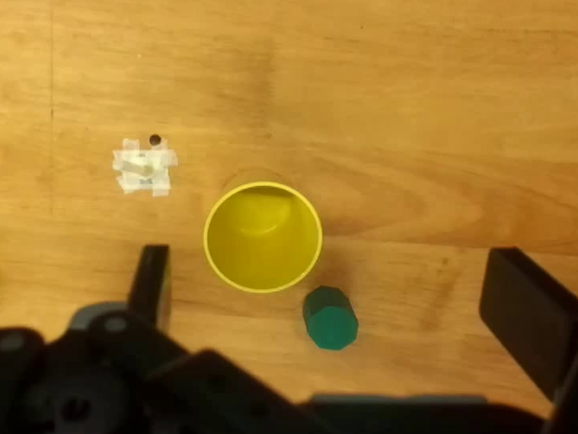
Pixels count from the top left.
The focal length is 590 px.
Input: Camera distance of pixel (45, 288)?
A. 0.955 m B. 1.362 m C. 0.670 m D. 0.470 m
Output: D.
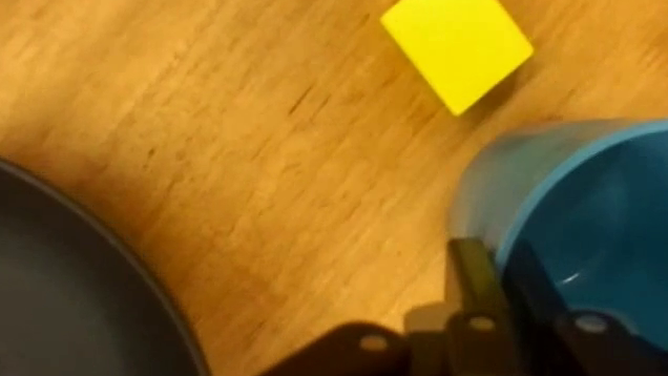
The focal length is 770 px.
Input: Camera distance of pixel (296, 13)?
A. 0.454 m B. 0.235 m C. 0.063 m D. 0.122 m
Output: B.
